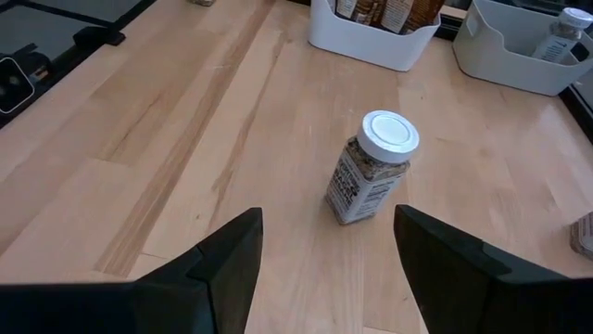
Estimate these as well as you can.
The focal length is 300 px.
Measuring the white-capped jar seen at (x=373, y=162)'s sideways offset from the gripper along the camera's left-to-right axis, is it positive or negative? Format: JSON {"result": "positive"}
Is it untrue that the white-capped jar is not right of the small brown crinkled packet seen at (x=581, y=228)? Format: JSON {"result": "no"}
